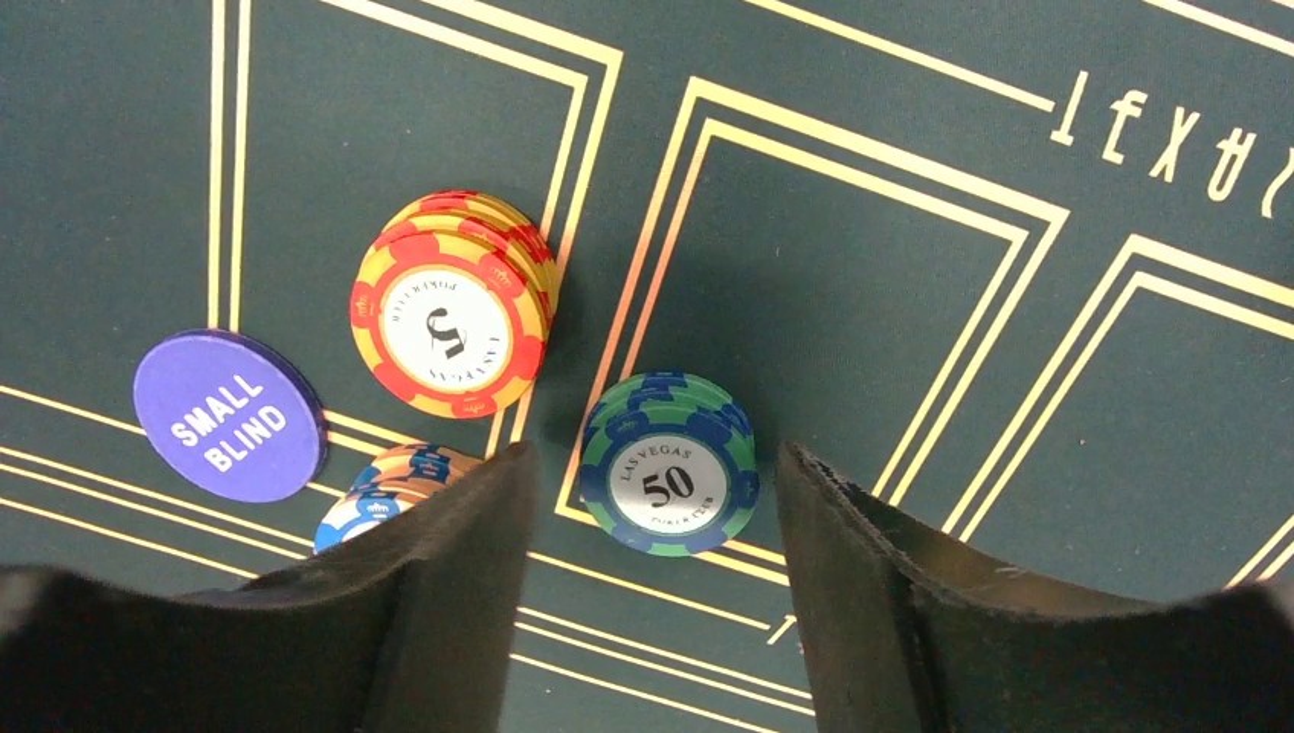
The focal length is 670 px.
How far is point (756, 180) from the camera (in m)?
0.131
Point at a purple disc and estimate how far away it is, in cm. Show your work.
Pixel: (231, 417)
Opposite edges: (142, 357), (316, 473)
Size in pixels = sqrt((316 - 142)^2 + (473 - 357)^2) = 209 px
Actual size ≈ 4.8 cm
Distance from the camera = focal length * actual size / size in pixels = 670 * 4.8 / 209 = 15.4 cm
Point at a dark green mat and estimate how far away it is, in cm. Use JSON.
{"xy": [946, 351], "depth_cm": 14.2}
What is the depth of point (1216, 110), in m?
0.119
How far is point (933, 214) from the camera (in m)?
0.131
